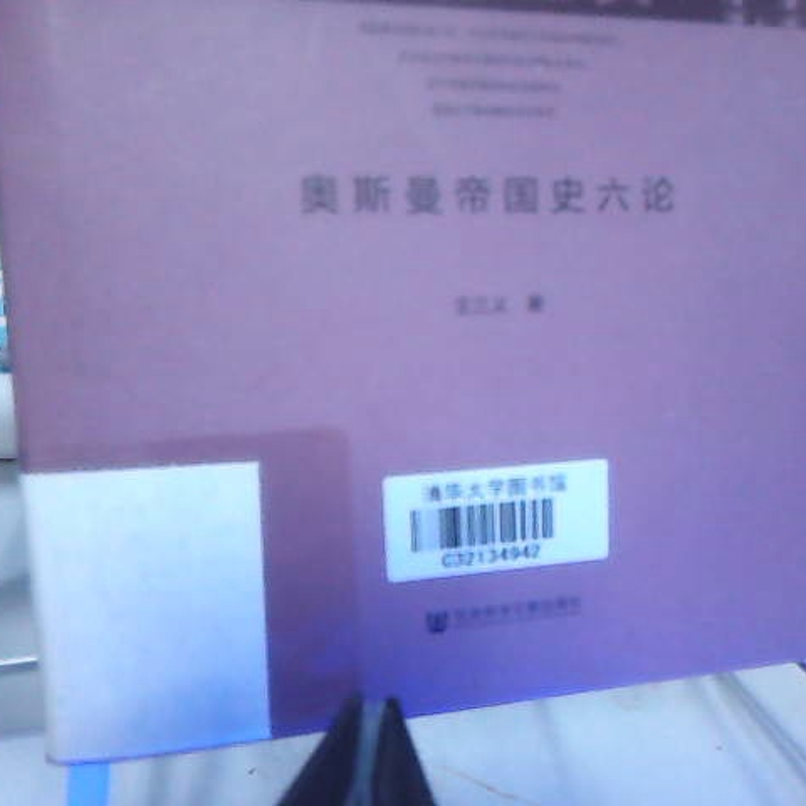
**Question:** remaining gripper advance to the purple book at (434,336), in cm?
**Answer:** 5.2 cm

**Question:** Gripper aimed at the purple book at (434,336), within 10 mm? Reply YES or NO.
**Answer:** NO

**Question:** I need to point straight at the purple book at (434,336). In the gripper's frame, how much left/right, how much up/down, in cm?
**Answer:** right by 0.7 cm / up by 2.8 cm

